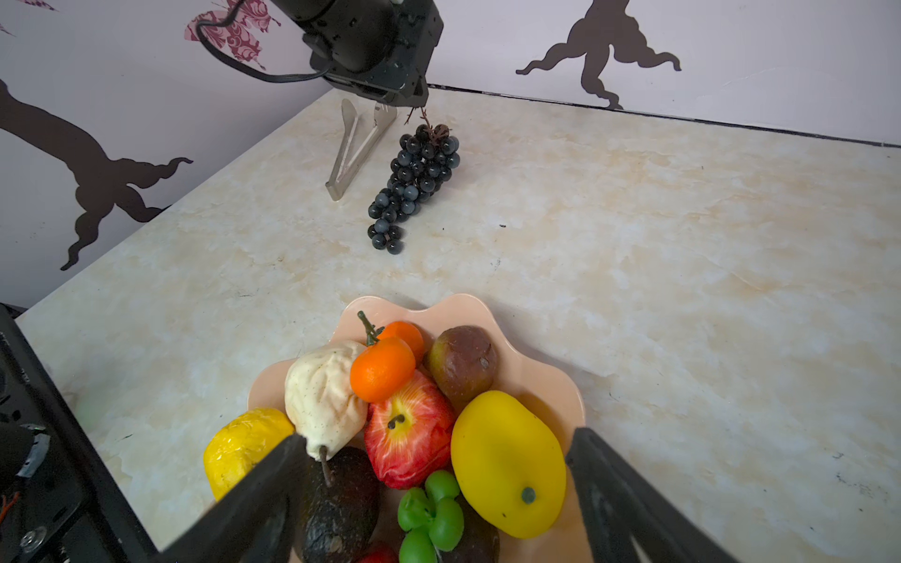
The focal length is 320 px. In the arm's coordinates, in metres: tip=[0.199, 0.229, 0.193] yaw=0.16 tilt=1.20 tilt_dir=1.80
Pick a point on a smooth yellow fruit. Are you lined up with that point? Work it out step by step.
Smooth yellow fruit: at (507, 463)
Where the gripper would land if lowered vertically: (466, 498)
Gap right in the image ≈ 0.023 m
Gap up in the image ≈ 0.011 m
Image right, in the arm's axes = (cos(yaw), sin(yaw)) = (cos(0.16), sin(0.16)) = (0.987, 0.159)
Image up, in the arm's axes = (-sin(yaw), cos(yaw)) = (-0.159, 0.987)
Move = gap right · image right + gap up · image up = 0.023 · (0.987, 0.159) + 0.011 · (-0.159, 0.987) = (0.021, 0.015) m
Goal = tip + move = (0.199, 0.229) + (0.021, 0.015) = (0.220, 0.244) m
Distance to move = √(0.021² + 0.015²) = 0.026 m
Lined up (within 0.02 m)? 0.026 ≥ 0.02, so no
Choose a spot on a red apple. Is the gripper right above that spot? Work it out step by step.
Red apple: at (409, 434)
Where the gripper would land if lowered vertically: (466, 498)
Gap right in the image ≈ -0.035 m
Gap up in the image ≈ 0.034 m
Image right, in the arm's axes = (cos(yaw), sin(yaw)) = (cos(0.16), sin(0.16)) = (0.987, 0.159)
Image up, in the arm's axes = (-sin(yaw), cos(yaw)) = (-0.159, 0.987)
Move = gap right · image right + gap up · image up = -0.035 · (0.987, 0.159) + 0.034 · (-0.159, 0.987) = (-0.040, 0.028) m
Goal = tip + move = (0.199, 0.229) + (-0.040, 0.028) = (0.159, 0.257) m
Distance to move = √((-0.040)² + 0.028²) = 0.049 m
Lined up (within 0.02 m)? 0.049 ≥ 0.02, so no
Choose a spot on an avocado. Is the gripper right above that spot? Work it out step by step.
Avocado: at (341, 502)
Where the gripper would land if lowered vertically: (466, 498)
Gap right in the image ≈ -0.071 m
Gap up in the image ≈ 0.001 m
Image right, in the arm's axes = (cos(yaw), sin(yaw)) = (cos(0.16), sin(0.16)) = (0.987, 0.159)
Image up, in the arm's axes = (-sin(yaw), cos(yaw)) = (-0.159, 0.987)
Move = gap right · image right + gap up · image up = -0.071 · (0.987, 0.159) + 0.001 · (-0.159, 0.987) = (-0.070, -0.010) m
Goal = tip + move = (0.199, 0.229) + (-0.070, -0.010) = (0.129, 0.219) m
Distance to move = √((-0.070)² + (-0.010)²) = 0.071 m
Lined up (within 0.02 m)? 0.071 ≥ 0.02, so no
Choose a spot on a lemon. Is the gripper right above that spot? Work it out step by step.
Lemon: at (244, 448)
Where the gripper would land if lowered vertically: (466, 498)
Gap right in the image ≈ -0.129 m
Gap up in the image ≈ 0.026 m
Image right, in the arm's axes = (cos(yaw), sin(yaw)) = (cos(0.16), sin(0.16)) = (0.987, 0.159)
Image up, in the arm's axes = (-sin(yaw), cos(yaw)) = (-0.159, 0.987)
Move = gap right · image right + gap up · image up = -0.129 · (0.987, 0.159) + 0.026 · (-0.159, 0.987) = (-0.131, 0.005) m
Goal = tip + move = (0.199, 0.229) + (-0.131, 0.005) = (0.068, 0.234) m
Distance to move = √((-0.131)² + 0.005²) = 0.131 m
Lined up (within 0.02 m)? 0.131 ≥ 0.02, so no
